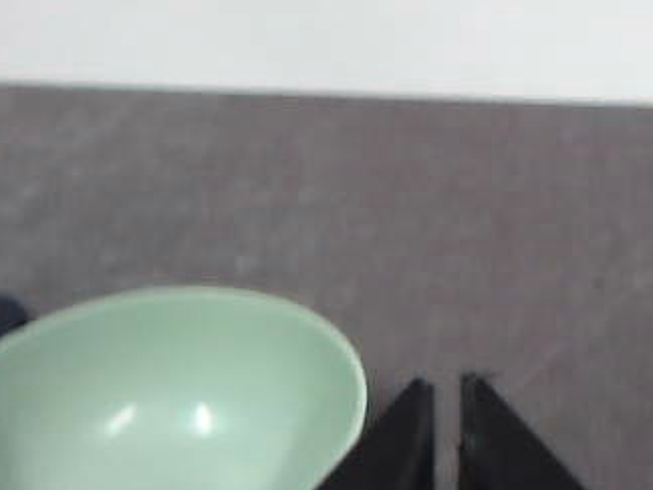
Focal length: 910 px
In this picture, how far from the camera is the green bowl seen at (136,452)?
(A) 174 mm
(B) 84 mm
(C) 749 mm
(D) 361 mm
(D) 361 mm
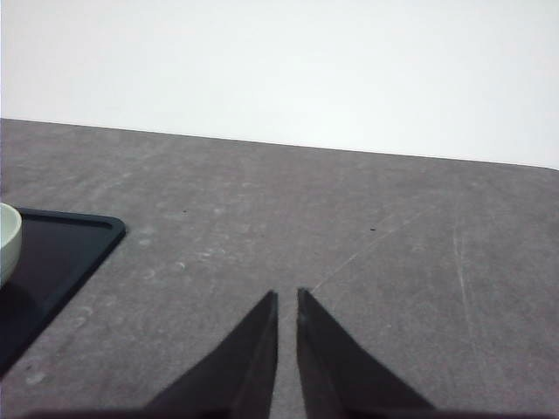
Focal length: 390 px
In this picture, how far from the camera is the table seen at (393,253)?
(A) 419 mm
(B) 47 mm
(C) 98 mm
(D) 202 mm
(A) 419 mm
